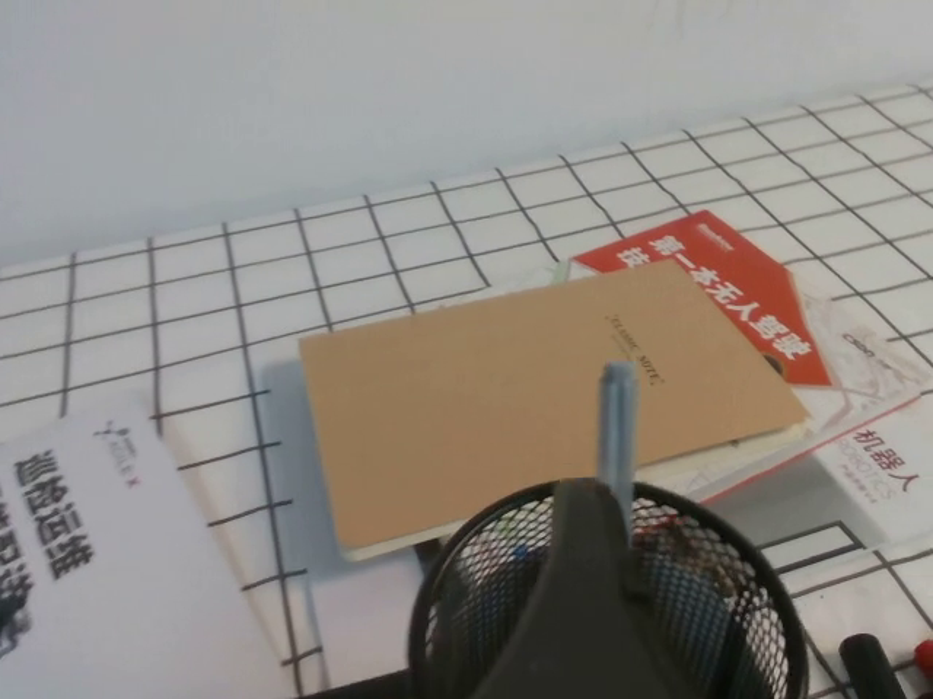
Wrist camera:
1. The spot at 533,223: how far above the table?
0 mm
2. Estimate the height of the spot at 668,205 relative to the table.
0 mm
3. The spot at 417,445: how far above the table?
27 mm
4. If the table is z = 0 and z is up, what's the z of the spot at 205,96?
88 mm
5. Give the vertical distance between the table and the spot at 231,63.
105 mm
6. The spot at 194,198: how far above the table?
20 mm
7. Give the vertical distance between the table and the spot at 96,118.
86 mm
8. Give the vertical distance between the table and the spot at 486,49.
87 mm
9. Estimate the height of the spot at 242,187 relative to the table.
22 mm
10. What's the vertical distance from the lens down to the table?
313 mm
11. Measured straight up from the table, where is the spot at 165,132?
69 mm
